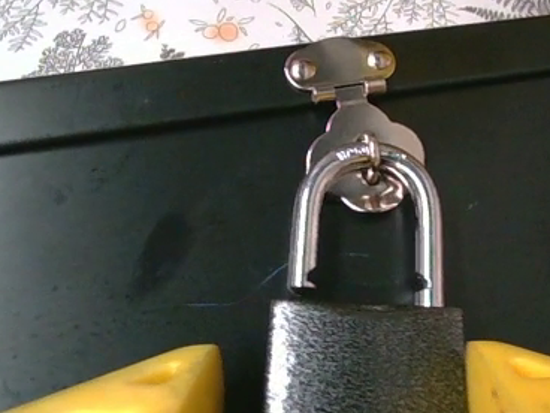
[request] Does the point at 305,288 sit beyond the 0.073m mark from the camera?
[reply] Yes.
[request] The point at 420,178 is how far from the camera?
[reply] Approximately 0.102m.
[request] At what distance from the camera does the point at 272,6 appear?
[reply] Approximately 0.343m.
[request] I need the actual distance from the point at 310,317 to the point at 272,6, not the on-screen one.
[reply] Approximately 0.289m.
